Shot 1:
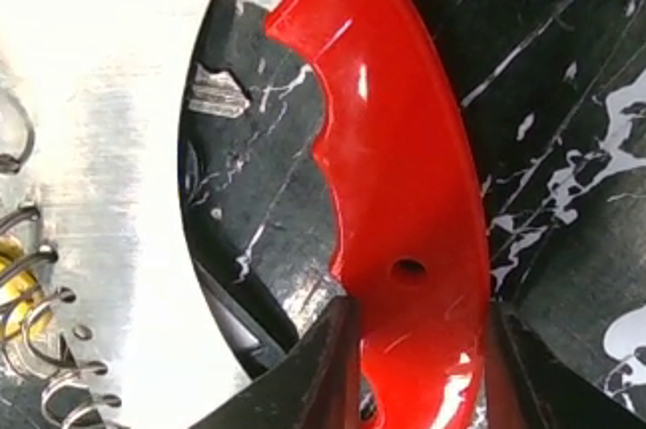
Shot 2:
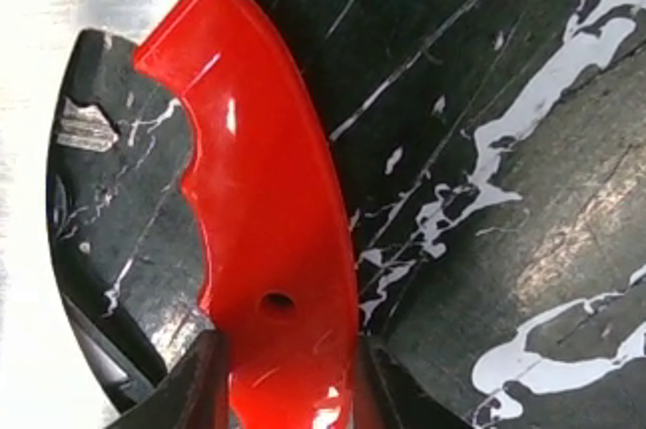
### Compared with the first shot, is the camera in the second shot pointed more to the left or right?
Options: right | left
right

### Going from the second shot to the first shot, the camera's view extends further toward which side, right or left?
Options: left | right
left

